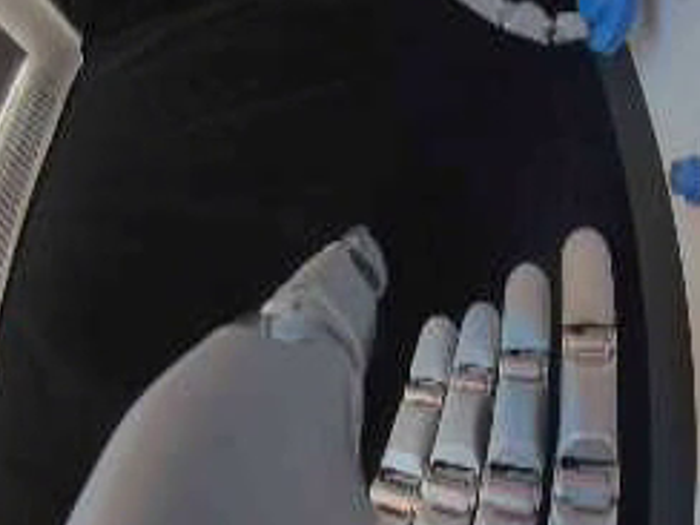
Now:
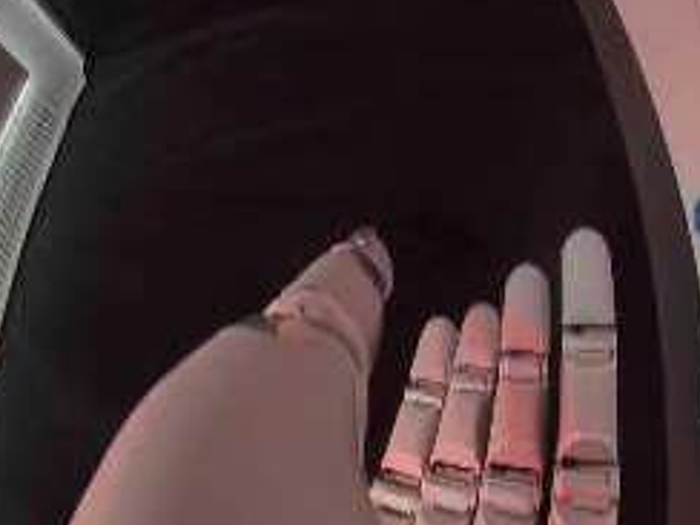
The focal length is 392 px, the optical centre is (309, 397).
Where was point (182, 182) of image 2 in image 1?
[181, 157]
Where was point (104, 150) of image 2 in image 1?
[103, 128]
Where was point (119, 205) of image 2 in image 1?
[118, 181]
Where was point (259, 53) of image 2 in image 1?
[258, 29]
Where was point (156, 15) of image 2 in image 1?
out of view
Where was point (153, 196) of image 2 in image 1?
[152, 172]
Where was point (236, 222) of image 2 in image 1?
[235, 195]
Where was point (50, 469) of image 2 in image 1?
[51, 442]
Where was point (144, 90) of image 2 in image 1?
[143, 67]
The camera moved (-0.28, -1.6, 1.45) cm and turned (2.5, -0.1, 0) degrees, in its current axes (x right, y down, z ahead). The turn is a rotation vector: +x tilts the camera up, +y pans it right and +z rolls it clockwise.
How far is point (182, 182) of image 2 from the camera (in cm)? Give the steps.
In image 1: (181, 157)
Lens distortion: too large to triangulate
Depth by eye ≈ 94.8 cm
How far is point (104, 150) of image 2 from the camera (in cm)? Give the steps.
In image 1: (103, 128)
Lens distortion: too large to triangulate
Depth by eye ≈ 118.7 cm
